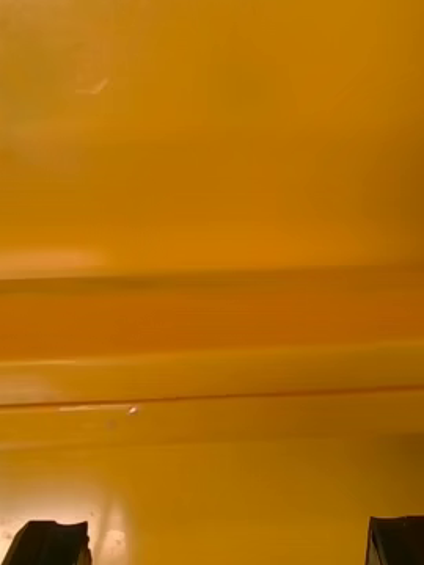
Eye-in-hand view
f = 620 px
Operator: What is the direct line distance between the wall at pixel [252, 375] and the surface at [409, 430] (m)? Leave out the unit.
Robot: 0.054
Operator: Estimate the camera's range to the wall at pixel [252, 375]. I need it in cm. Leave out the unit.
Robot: 18.9
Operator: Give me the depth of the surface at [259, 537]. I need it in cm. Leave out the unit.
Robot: 28.5
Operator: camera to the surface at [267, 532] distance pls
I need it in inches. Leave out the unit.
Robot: 11.2
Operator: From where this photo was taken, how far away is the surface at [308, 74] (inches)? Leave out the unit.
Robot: 8.8
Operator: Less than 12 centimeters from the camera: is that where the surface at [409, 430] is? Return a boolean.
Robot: false
